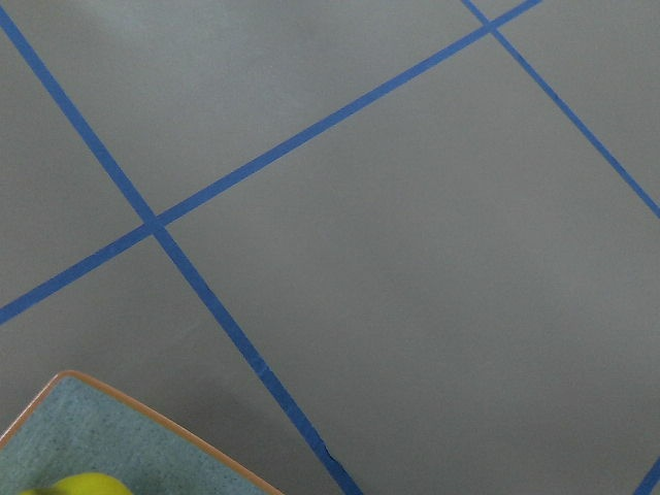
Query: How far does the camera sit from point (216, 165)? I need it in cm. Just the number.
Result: 39.2
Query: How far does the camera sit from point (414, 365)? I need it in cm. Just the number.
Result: 37.6
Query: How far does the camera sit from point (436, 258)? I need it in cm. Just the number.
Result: 41.0
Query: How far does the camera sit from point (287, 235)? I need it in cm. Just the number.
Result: 38.7
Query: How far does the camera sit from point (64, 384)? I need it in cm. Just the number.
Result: 26.2
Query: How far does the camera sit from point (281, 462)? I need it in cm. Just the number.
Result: 33.4
